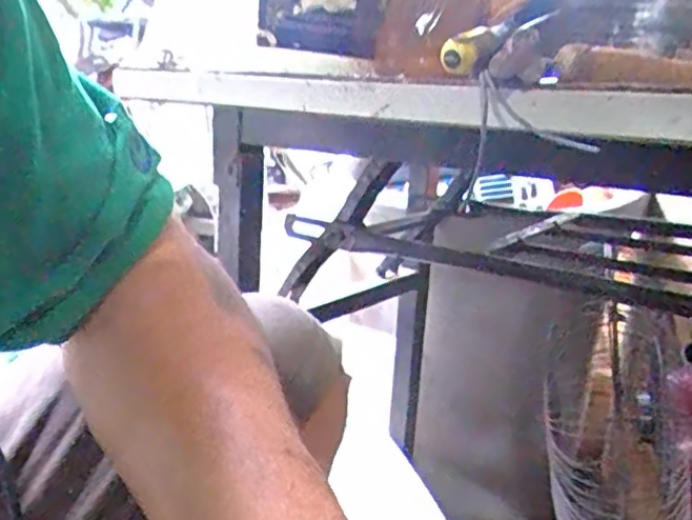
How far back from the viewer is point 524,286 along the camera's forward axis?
0.781 meters

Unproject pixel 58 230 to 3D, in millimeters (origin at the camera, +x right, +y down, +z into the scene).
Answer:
(-117, -12, 272)

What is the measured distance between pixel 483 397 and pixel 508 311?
0.175 meters

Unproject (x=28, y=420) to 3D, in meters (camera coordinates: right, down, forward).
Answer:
(-0.166, 0.084, 0.349)

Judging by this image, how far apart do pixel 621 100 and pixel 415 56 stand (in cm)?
20.0

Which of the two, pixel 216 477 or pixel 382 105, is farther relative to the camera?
pixel 382 105

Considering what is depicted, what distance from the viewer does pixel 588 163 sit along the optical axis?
0.375 meters

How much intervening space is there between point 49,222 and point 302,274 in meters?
0.391

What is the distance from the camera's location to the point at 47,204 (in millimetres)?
265

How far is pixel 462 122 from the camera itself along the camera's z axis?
42.8 cm

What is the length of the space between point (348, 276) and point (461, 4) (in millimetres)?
641

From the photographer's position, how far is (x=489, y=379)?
0.918m

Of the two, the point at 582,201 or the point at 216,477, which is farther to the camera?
the point at 582,201

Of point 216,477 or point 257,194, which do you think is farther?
point 257,194

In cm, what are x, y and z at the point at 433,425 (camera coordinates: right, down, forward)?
(13.4, 25.2, 101.5)

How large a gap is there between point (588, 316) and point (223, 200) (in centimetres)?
40.6

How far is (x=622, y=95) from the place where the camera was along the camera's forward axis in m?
0.372

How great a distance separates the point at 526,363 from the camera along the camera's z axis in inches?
33.71

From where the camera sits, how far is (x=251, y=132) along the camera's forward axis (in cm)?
57.5

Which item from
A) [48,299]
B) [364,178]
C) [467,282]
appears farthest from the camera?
[467,282]

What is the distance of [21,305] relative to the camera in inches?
11.10

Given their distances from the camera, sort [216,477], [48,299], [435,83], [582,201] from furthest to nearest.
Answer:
[582,201]
[435,83]
[48,299]
[216,477]

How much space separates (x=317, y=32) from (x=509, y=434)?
632 mm
